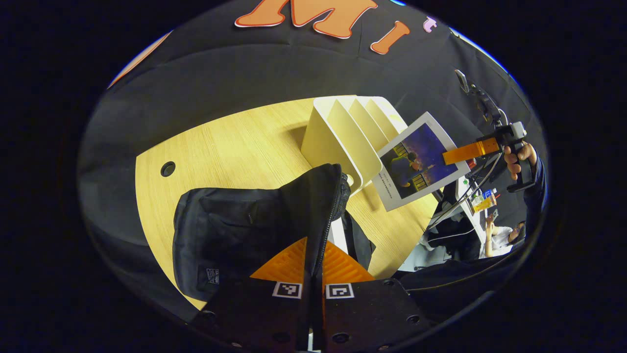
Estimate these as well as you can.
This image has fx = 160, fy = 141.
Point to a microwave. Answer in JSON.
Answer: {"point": null}
